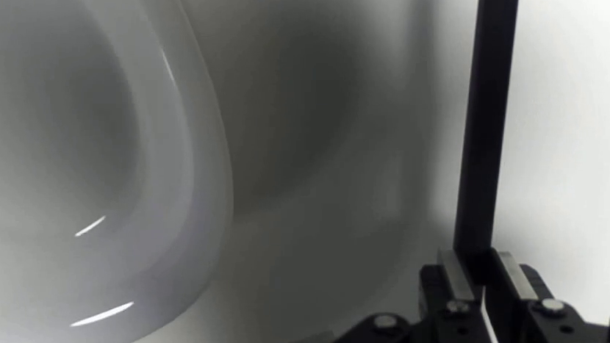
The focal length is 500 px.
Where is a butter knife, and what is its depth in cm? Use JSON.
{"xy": [488, 109], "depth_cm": 15.0}
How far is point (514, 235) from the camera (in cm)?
23.0
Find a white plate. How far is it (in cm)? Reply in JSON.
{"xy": [202, 145], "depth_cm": 21.7}
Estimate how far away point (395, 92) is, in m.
0.21
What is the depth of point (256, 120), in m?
0.21
